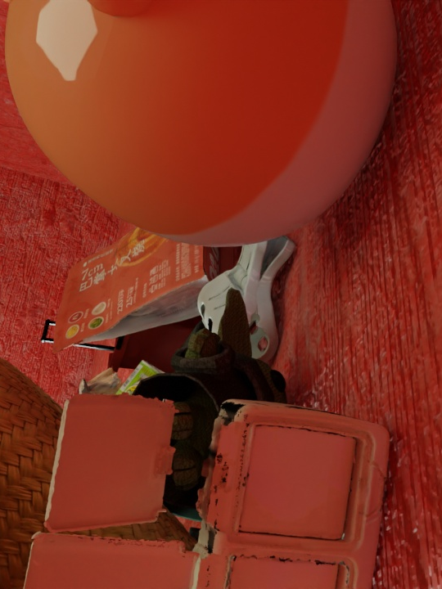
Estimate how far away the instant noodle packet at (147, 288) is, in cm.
89.7
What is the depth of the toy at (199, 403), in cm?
54.6
